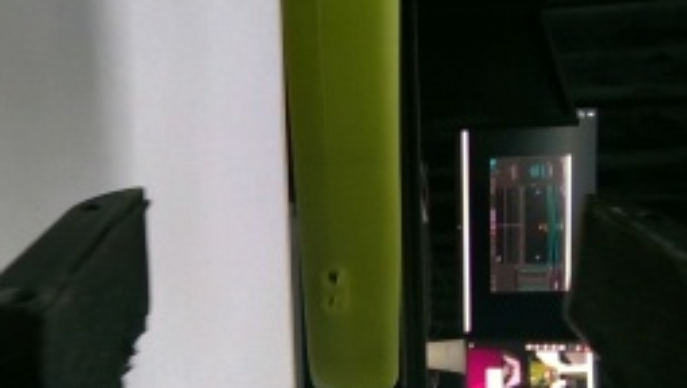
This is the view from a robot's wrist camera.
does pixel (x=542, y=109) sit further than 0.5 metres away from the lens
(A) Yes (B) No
(A)
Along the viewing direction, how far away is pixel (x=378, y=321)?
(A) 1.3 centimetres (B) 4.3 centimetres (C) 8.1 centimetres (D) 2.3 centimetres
(C)
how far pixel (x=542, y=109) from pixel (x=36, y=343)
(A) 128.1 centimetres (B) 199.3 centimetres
(A)
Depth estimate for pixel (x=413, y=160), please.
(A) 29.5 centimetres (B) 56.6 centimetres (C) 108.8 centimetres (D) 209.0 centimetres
(C)
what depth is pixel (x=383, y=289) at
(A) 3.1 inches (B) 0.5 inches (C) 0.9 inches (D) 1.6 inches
(A)
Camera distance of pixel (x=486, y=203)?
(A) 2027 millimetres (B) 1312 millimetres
(B)
